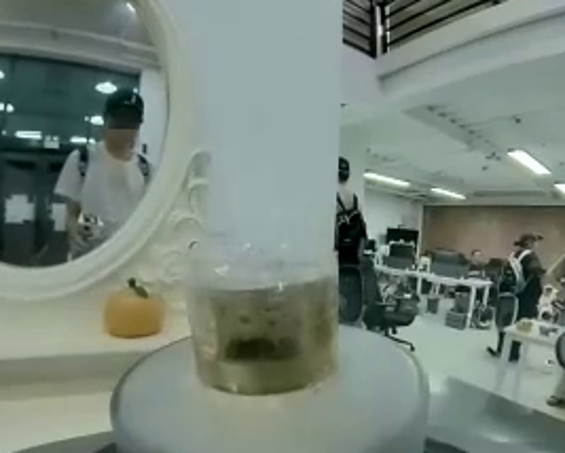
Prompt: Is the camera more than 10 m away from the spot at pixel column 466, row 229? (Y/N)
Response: N

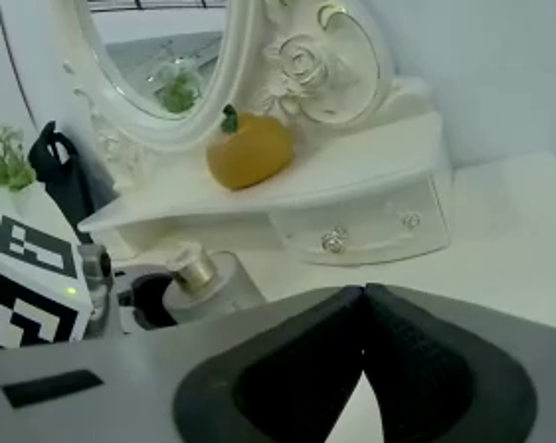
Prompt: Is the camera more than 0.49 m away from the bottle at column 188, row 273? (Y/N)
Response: N

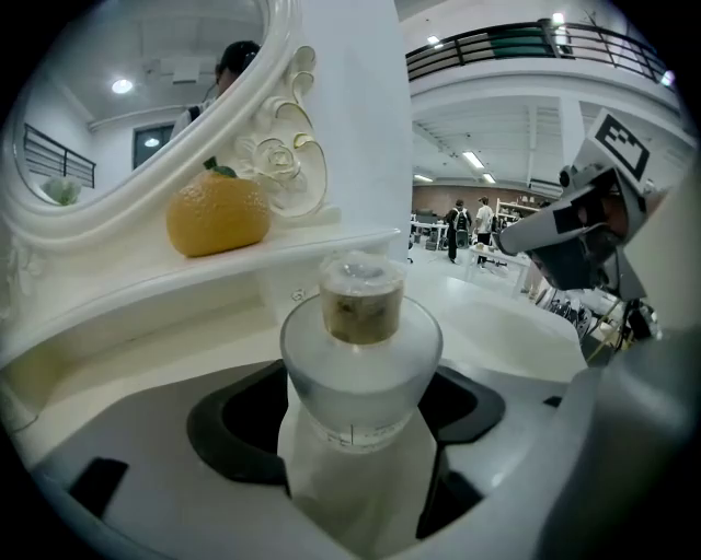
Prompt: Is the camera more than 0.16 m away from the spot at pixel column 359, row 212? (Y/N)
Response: Y

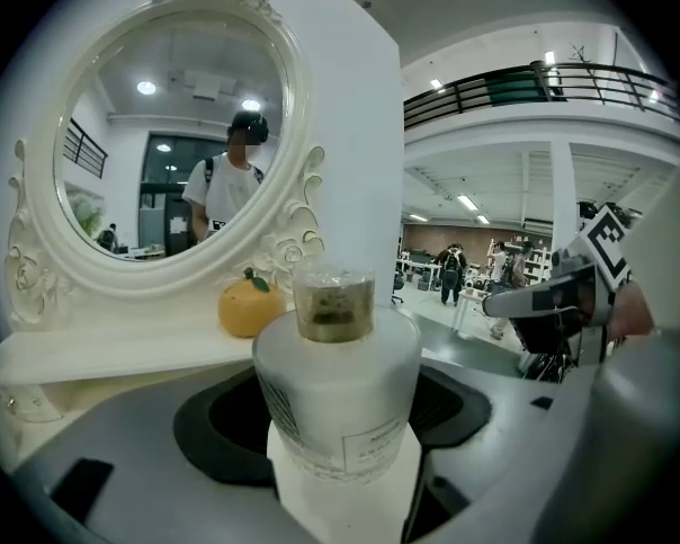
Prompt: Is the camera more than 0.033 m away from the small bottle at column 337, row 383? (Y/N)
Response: Y

